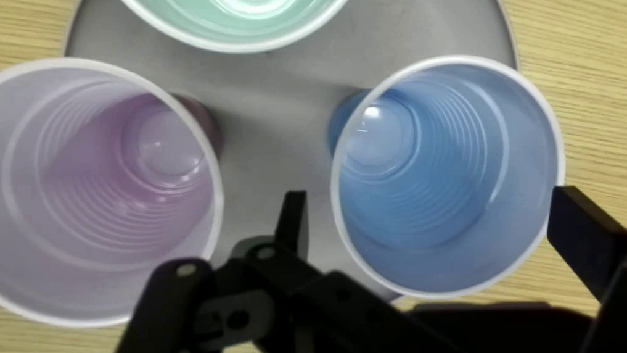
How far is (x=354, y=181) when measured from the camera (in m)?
0.279

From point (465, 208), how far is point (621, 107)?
0.574ft

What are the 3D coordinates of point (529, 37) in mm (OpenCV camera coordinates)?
(139, -89, 279)

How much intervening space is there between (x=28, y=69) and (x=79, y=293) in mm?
83

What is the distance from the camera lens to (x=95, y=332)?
11.83 inches

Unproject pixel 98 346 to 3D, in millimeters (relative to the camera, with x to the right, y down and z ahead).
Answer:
(-137, 108, 303)

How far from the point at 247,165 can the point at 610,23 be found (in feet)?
0.828

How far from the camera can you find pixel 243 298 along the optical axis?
0.114 meters

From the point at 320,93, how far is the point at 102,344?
21.3cm

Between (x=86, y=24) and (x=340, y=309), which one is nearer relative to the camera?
(x=340, y=309)

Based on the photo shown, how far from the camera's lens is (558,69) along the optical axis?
0.937 feet

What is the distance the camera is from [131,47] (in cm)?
25.9

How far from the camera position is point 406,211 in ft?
0.786

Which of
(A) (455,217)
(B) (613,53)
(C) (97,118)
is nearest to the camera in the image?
(A) (455,217)

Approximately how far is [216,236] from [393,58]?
0.170 metres

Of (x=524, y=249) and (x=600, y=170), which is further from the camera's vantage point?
(x=600, y=170)

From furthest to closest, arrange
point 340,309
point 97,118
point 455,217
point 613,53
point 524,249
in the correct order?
point 613,53
point 97,118
point 455,217
point 524,249
point 340,309

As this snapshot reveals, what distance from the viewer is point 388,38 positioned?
0.270 m

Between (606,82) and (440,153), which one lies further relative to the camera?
(606,82)

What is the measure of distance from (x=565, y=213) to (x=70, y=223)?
0.200m

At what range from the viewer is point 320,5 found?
162 millimetres

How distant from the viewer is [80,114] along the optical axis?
0.215 m

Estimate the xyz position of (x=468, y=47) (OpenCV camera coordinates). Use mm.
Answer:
(97, -81, 276)
